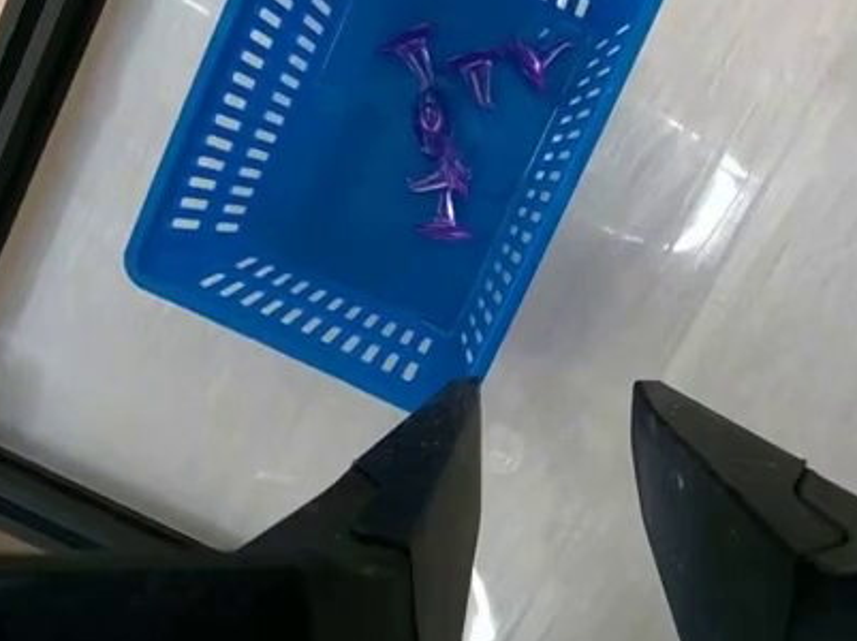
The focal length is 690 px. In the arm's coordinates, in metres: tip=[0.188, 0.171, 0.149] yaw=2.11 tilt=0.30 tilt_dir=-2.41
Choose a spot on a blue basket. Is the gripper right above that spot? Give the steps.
Blue basket: at (278, 242)
Spot straight below the gripper: (548, 315)
Offset right in the picture ~ -0.099 m
Offset up in the picture ~ 0.028 m
Picture right, in the arm's axes = (cos(yaw), sin(yaw)) = (cos(2.11), sin(2.11)) = (-0.513, 0.858)
Picture up, in the arm's axes = (-sin(yaw), cos(yaw)) = (-0.858, -0.513)
Move = offset right * picture right + offset up * picture up = -0.099 * (-0.513, 0.858) + 0.028 * (-0.858, -0.513) = (0.027, -0.099) m
New position = tip + move = (0.188, 0.171) + (0.027, -0.099) = (0.215, 0.072) m
Length of the move = sqrt(0.027**2 + (-0.099)**2) = 0.103 m
Lined up (within 0.02 m)? 0.103 >= 0.02, so no
